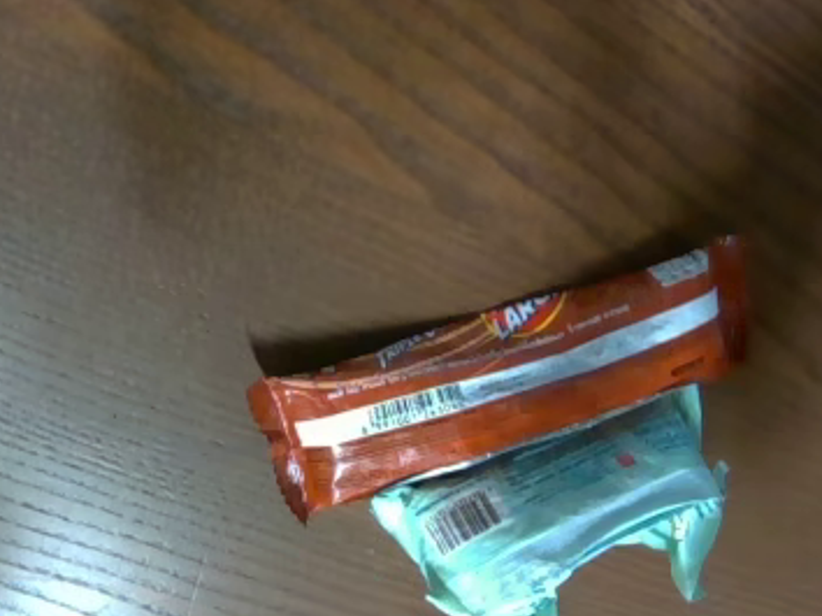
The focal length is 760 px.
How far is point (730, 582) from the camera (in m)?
0.322
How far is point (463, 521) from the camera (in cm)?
25.0
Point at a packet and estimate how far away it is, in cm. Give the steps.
Location: (498, 524)
Opposite edges: (429, 597), (723, 496)
Span in the image = sqrt((723 - 429)^2 + (597 - 496)^2) = 311 px
True span ≈ 10.1 cm
Distance from the camera = focal length * true span / span in the image = 760 * 10.1 / 311 = 24.7 cm
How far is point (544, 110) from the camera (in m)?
0.240
